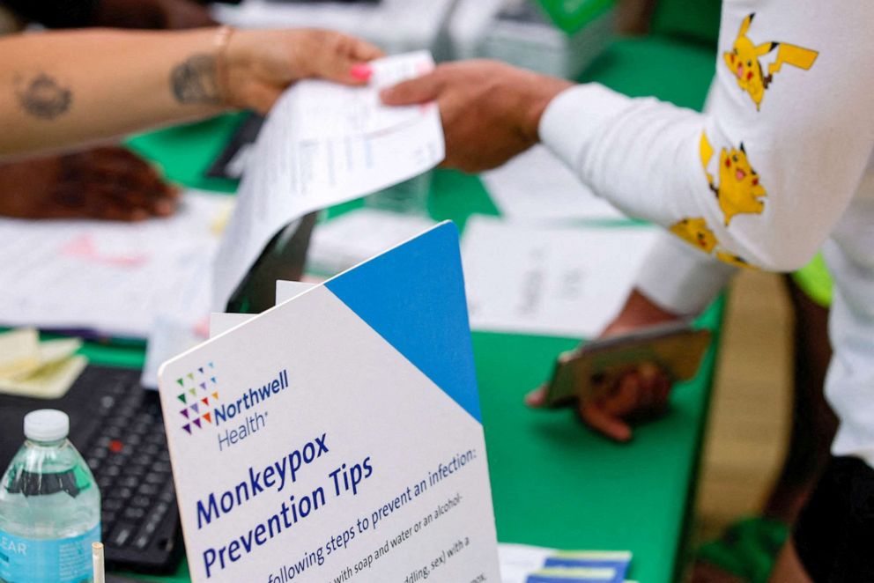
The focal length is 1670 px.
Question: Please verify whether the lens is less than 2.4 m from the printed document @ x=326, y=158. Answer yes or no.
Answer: yes

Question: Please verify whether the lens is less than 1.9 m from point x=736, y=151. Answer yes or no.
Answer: yes

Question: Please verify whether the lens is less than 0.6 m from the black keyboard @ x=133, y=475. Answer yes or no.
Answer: no

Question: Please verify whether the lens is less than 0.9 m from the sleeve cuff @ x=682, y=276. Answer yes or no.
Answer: no

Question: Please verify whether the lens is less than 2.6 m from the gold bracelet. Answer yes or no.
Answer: yes

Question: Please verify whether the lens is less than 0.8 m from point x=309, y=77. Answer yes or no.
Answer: no

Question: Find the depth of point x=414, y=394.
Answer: 0.99 m

